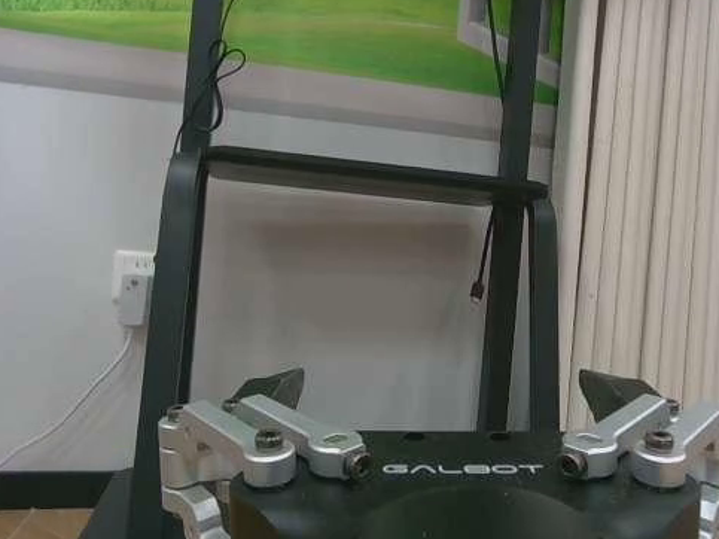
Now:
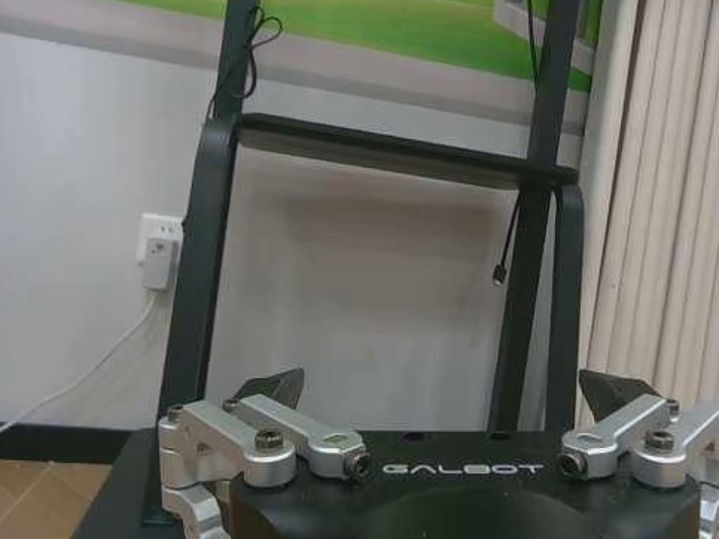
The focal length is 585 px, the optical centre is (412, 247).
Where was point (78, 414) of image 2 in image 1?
[57, 458]
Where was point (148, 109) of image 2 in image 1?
[116, 145]
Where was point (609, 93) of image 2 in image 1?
[575, 105]
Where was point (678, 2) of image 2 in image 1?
[636, 14]
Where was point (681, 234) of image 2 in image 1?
[654, 241]
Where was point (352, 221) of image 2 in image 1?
[327, 246]
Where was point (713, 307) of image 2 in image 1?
[692, 311]
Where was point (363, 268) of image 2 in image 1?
[342, 293]
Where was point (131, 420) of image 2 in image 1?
[111, 462]
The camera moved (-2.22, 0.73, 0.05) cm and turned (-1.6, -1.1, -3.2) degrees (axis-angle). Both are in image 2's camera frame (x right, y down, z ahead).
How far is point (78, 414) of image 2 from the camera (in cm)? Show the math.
Same point in image 1: (57, 458)
Lens distortion: small
With the camera's turn undone = (57, 458) rotated by (1.6, 1.1, 3.2) degrees = (65, 418)
Disparity in x = 65 − 78 = -13 px
Pixels from centre = 65 − 412 = -347 px
Depth = (focal length × move right − pixels from centre × move ahead) / disparity = (585 × (-2.22) − (-347) × 0.05) / (-13) = (-1298.7 − (-17.35)) / (-13) = -1281.35 / (-13) = 98.6 cm
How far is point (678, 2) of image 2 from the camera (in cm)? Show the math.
Same point in image 1: (636, 14)
Lens distortion: small
With the camera's turn undone = (636, 14) rotated by (1.6, 1.1, 3.2) degrees = (665, 6)
Disparity in x = 665 − 678 = -13 px
Pixels from centre = 665 − 412 = 253 px
Depth = (focal length × move right − pixels from centre × move ahead) / disparity = (585 × (-2.22) − 253 × 0.05) / (-13) = (-1298.7 − 12.65) / (-13) = -1311.35 / (-13) = 100.9 cm
